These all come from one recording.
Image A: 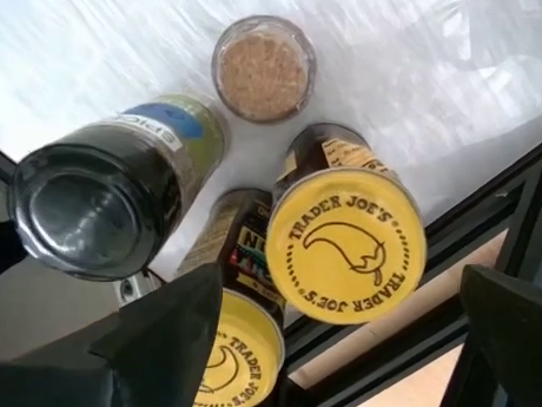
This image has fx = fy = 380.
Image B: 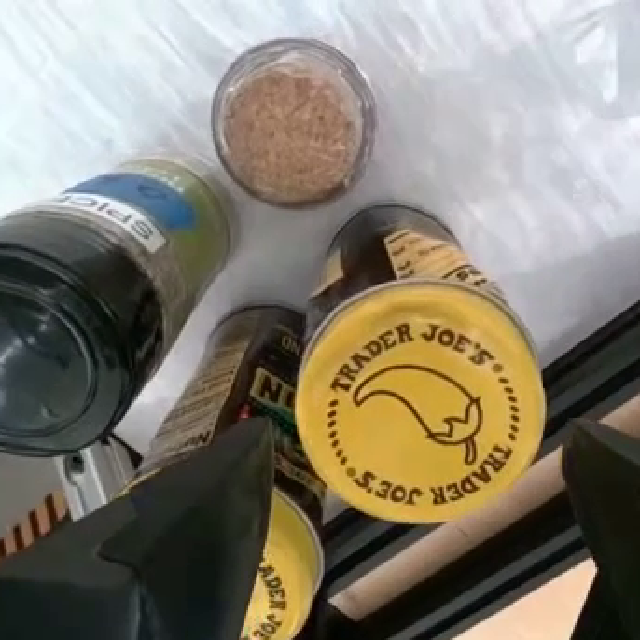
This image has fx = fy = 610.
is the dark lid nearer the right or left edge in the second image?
left
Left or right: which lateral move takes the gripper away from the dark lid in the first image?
right
